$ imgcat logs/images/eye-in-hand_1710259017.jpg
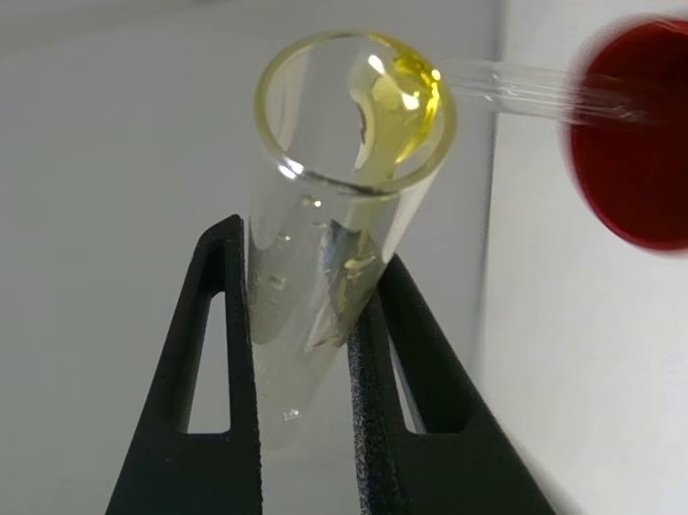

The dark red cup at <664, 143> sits 29 cm from the camera.
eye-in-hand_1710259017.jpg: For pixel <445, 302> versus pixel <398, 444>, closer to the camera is pixel <398, 444>.
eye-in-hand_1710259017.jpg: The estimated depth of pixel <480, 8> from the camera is 43 cm.
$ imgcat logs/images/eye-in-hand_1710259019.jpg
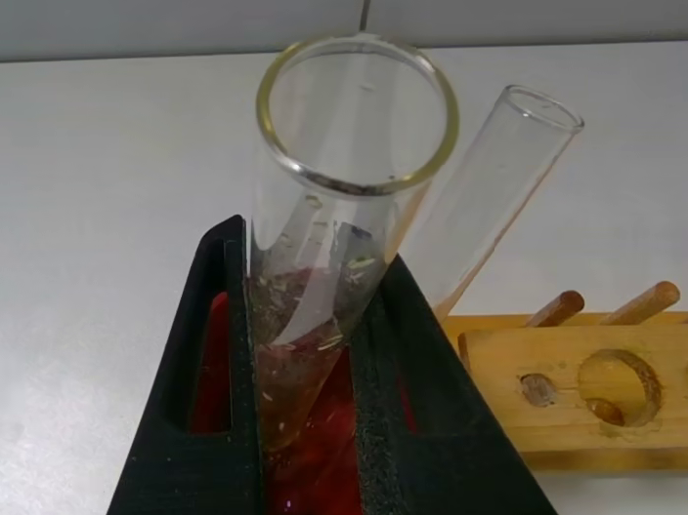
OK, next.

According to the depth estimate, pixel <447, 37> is 35 cm from the camera.
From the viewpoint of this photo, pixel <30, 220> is 29 cm away.
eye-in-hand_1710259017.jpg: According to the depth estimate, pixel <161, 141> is 39 cm from the camera.
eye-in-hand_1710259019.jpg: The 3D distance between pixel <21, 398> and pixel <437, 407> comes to 23 cm.
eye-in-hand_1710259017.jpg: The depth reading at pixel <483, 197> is 51 cm.
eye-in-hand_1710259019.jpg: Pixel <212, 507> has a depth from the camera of 7 cm.
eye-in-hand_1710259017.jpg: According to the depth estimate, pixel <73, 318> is 42 cm from the camera.
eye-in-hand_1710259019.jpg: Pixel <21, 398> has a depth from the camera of 26 cm.
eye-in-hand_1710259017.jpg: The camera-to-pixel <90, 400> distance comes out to 46 cm.
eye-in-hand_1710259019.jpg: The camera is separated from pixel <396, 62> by 9 cm.
